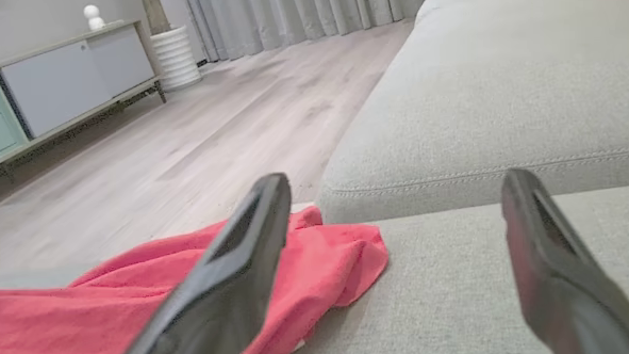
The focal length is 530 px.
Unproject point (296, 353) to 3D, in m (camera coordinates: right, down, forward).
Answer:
(-0.009, 0.097, 0.299)

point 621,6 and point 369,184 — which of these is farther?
point 621,6

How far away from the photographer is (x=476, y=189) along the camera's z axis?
53.4 cm

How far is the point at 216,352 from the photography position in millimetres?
77

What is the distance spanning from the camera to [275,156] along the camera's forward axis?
1.790 meters

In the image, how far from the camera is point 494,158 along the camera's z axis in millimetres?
535

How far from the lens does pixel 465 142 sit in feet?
1.868

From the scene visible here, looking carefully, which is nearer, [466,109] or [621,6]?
[466,109]

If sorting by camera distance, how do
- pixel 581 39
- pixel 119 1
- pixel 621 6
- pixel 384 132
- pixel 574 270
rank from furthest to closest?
pixel 119 1 → pixel 621 6 → pixel 581 39 → pixel 384 132 → pixel 574 270

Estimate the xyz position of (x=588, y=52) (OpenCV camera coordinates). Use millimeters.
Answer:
(373, -169, 666)

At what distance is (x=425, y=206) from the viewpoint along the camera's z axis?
1.819 feet

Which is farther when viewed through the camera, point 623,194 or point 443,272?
point 623,194

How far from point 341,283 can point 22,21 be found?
299.0 centimetres

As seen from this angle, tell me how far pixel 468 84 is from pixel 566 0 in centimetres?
53.3

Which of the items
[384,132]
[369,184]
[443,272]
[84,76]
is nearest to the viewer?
[443,272]

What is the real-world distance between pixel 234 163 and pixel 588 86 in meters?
1.413

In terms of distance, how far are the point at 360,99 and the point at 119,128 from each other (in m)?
1.458

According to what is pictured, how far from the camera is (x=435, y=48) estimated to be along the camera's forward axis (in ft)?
3.049

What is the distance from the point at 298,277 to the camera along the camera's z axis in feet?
1.093

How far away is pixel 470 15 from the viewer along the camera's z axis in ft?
3.684

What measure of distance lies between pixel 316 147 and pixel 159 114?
4.884ft

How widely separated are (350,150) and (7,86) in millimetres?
2123

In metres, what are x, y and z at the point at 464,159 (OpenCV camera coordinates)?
(0.162, -0.019, 0.553)
